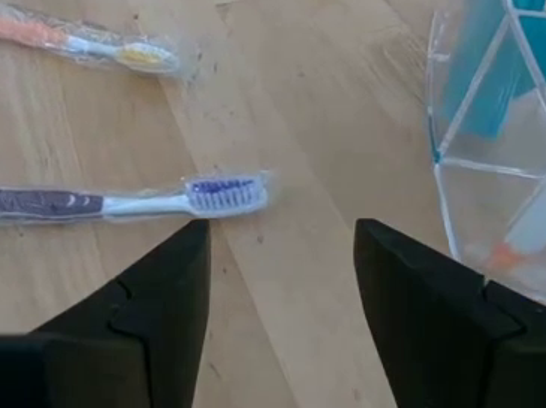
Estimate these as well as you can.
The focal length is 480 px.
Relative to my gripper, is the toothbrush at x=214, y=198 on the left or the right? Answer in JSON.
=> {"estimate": "left"}
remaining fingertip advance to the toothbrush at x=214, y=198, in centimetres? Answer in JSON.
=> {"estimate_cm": 6.9}
